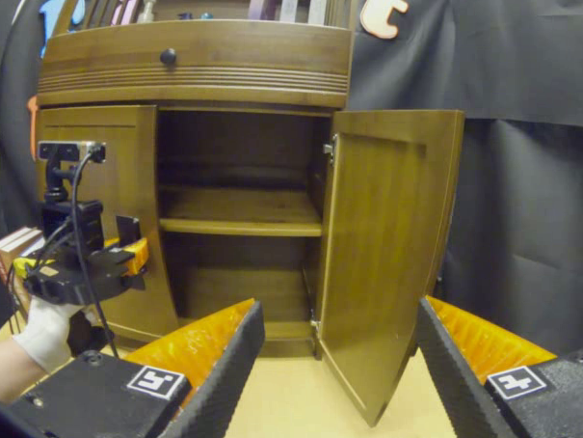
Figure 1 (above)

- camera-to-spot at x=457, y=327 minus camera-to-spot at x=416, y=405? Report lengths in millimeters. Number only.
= -362
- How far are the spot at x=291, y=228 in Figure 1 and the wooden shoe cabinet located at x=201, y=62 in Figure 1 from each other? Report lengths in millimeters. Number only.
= 344
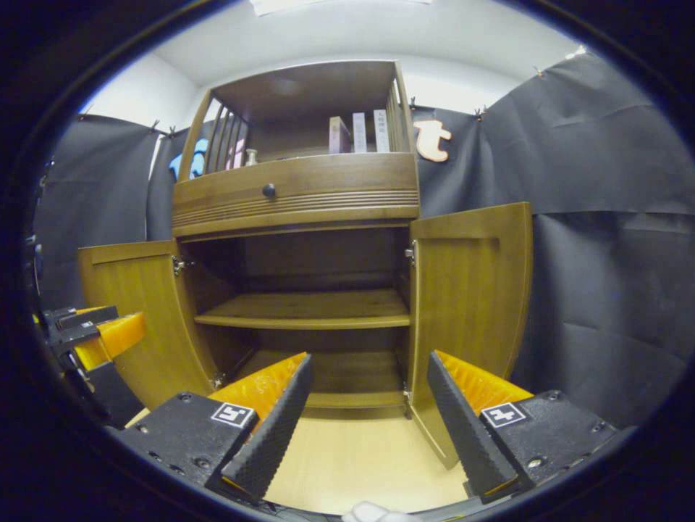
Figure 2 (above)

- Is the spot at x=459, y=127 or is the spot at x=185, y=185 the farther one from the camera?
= spot at x=459, y=127
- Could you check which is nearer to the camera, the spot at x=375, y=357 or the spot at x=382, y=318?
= spot at x=382, y=318
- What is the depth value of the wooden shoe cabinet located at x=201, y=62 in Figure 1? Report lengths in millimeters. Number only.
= 392
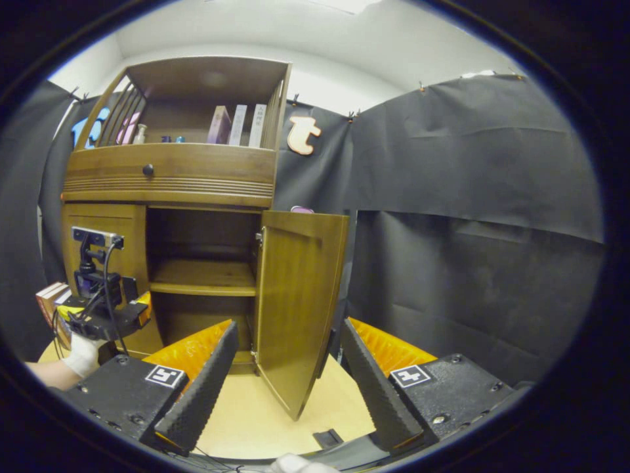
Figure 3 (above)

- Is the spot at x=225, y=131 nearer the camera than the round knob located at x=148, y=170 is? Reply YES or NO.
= NO
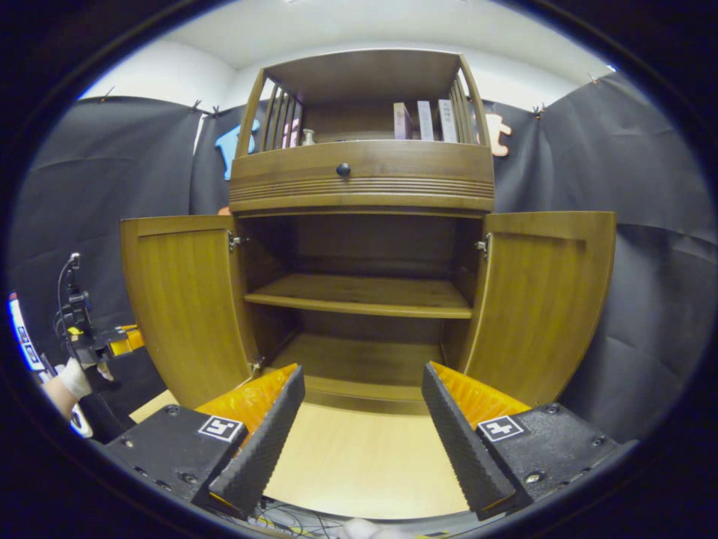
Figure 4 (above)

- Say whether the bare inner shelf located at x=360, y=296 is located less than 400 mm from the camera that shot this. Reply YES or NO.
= NO
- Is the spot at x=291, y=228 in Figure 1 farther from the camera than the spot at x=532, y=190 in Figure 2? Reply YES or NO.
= NO
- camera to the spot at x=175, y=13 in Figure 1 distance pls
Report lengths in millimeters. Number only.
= 636
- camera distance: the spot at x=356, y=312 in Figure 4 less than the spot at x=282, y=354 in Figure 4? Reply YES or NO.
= YES
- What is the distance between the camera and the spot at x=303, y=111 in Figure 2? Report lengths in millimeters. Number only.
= 701
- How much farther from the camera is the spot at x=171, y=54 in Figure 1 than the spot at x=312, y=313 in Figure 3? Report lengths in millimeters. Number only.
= 122
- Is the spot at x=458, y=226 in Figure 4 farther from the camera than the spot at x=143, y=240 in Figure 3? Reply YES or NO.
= YES
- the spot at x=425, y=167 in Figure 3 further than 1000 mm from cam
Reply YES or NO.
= NO
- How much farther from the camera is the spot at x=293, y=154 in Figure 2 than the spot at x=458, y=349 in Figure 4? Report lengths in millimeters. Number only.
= 245
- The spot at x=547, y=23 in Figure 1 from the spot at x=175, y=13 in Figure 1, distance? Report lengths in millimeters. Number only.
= 1069
